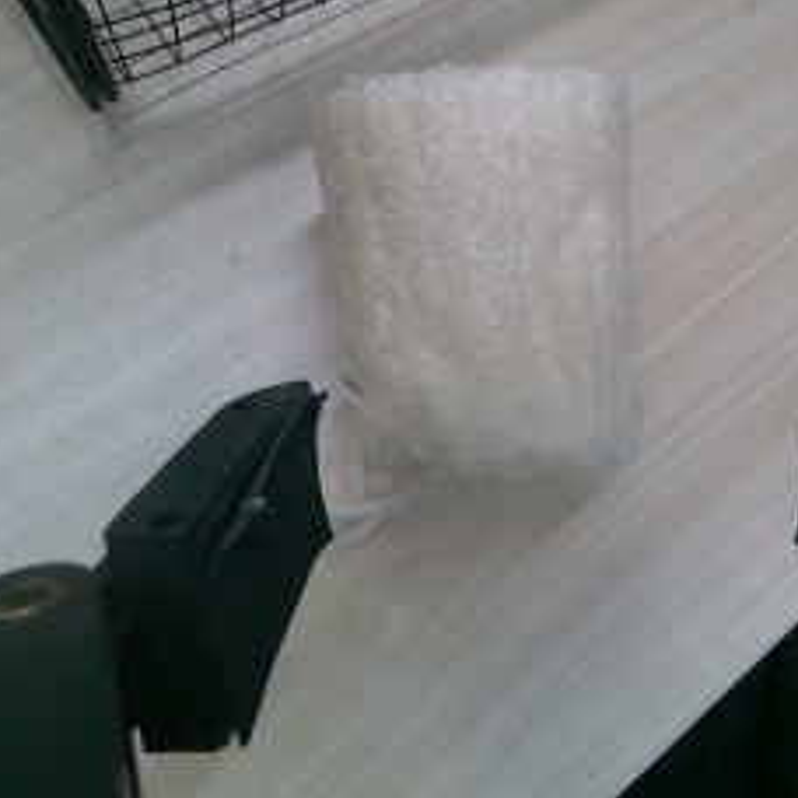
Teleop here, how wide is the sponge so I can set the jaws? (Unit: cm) 5.5 centimeters
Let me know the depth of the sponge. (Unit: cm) 13.2 centimeters
